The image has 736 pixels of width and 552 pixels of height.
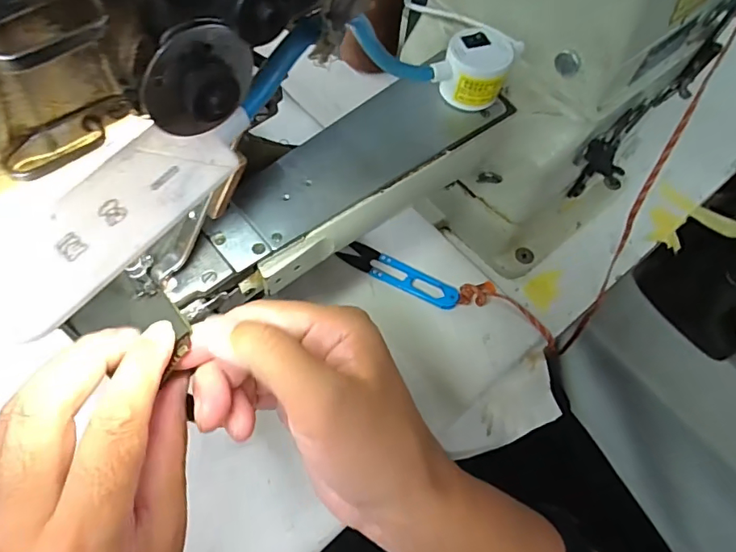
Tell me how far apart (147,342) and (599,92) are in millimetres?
276

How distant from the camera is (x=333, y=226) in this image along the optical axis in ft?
0.885

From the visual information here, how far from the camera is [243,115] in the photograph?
14.2 centimetres

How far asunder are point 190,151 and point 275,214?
12.7 cm

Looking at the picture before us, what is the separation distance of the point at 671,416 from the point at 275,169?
22.28 inches

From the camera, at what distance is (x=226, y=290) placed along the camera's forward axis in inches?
9.94

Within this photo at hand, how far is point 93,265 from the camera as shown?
0.409ft

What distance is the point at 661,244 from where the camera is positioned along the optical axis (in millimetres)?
465

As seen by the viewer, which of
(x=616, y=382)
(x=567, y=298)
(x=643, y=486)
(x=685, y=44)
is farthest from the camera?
(x=643, y=486)

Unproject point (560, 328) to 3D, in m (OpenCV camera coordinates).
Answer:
(0.153, 0.042, 0.417)

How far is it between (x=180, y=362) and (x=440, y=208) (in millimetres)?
282

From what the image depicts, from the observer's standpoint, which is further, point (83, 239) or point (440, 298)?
point (440, 298)

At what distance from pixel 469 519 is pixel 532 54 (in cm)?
25.5

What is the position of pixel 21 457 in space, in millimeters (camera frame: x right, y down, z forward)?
(-116, 61, 165)

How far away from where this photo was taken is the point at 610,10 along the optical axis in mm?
262

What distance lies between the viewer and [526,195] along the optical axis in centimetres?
35.5

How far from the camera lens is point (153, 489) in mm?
207

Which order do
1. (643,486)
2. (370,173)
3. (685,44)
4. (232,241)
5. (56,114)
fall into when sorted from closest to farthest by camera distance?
(56,114) < (232,241) < (370,173) < (685,44) < (643,486)

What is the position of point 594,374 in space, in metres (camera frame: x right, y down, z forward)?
(0.296, 0.128, 0.690)

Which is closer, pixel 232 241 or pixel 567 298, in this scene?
pixel 232 241

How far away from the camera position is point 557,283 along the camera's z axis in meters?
0.428

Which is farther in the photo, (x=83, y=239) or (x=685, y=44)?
(x=685, y=44)
